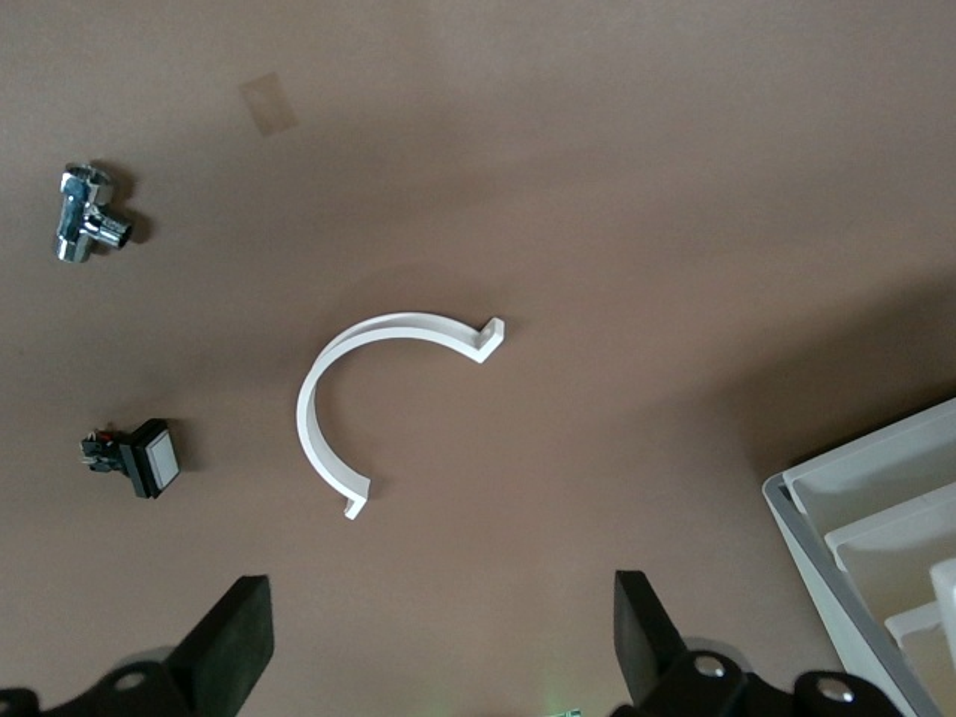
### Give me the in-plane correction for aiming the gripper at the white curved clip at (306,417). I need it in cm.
The offset is 11.4 cm left and 0.3 cm up.

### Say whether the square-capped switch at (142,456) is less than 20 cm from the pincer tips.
No

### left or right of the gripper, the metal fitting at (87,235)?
Left, judging by the image.

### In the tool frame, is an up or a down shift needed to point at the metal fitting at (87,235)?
In gripper coordinates, pointing straight at the metal fitting at (87,235) requires the gripper to move up.

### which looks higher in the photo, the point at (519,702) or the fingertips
In the photo, the fingertips appear higher than the point at (519,702).

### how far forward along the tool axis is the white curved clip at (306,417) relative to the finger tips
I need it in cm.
Estimated 24.6 cm.

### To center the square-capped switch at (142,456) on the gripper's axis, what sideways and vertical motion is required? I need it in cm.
Aligning the claw with the square-capped switch at (142,456) in the gripper frame takes 23.1 cm left and 2.4 cm down.

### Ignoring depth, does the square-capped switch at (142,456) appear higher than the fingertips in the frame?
Yes.

